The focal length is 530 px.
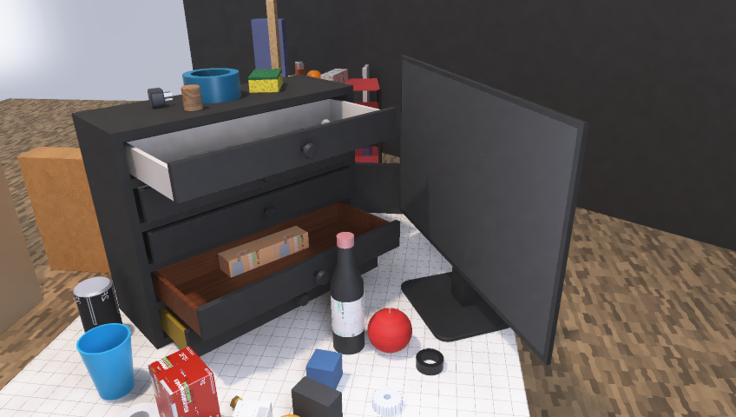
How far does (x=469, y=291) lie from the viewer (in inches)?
42.76

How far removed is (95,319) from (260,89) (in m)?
0.540

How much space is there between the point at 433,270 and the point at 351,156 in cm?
32.7

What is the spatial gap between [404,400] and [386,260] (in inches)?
18.24

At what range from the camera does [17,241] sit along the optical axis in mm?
2140

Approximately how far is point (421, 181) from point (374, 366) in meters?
0.428

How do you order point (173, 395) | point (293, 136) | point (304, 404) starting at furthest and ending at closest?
point (293, 136) → point (304, 404) → point (173, 395)

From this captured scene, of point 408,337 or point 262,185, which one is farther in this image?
point 262,185

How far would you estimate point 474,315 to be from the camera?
1071mm

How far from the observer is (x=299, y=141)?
2.956ft

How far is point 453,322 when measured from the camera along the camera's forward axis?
41.38 inches

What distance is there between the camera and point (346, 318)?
0.950 m

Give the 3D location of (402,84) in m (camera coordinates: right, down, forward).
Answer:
(0.078, -0.281, 1.213)

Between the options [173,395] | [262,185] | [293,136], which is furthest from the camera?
[262,185]

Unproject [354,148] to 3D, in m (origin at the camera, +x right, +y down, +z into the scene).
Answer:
(-0.025, -0.113, 0.995)

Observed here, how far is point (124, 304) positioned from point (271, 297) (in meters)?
0.358

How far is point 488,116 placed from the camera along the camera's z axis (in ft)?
2.877

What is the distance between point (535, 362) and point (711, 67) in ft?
5.349

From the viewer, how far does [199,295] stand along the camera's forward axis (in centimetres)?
98.9

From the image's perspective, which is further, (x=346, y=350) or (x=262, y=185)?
(x=262, y=185)

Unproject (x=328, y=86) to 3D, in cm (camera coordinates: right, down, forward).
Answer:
(-8.5, -26.2, 114.5)

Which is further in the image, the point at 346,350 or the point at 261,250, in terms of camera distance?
the point at 261,250

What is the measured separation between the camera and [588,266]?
8.168 ft
